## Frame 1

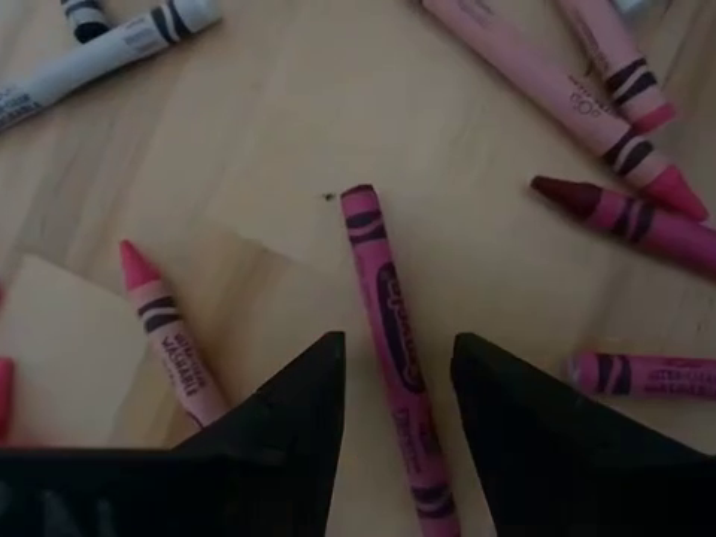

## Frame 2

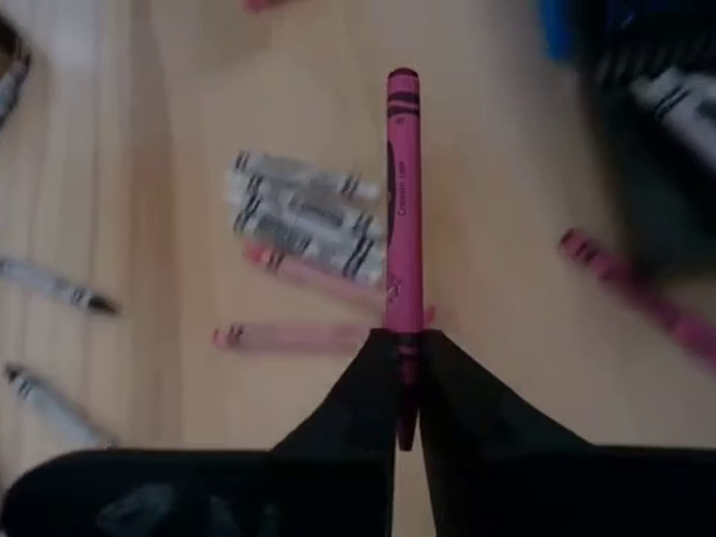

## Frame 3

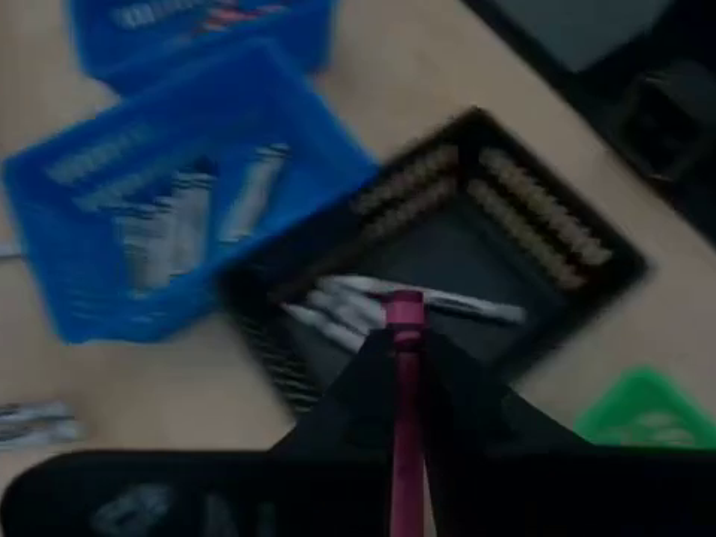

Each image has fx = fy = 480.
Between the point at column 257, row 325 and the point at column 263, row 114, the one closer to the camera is the point at column 257, row 325.
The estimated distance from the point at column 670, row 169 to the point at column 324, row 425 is 0.270 meters.
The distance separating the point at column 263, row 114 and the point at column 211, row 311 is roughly 0.122 meters.
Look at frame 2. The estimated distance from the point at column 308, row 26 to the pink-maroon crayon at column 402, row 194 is 0.215 meters.
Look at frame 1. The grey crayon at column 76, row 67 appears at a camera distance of 0.118 meters.
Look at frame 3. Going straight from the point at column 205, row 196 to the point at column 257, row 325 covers 0.105 meters.
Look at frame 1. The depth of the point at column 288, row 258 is 0.115 meters.
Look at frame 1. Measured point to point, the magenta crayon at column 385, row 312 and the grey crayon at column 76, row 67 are 0.096 meters apart.
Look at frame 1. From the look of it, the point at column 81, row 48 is 0.118 meters from the camera.
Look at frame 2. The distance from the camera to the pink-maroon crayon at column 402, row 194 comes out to 0.101 meters.
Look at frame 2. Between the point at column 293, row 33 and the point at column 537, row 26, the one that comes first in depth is the point at column 537, row 26.
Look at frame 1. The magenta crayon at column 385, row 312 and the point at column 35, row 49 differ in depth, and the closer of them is the magenta crayon at column 385, row 312.
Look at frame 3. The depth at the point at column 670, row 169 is 0.258 meters.
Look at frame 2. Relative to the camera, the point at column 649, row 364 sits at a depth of 0.162 meters.
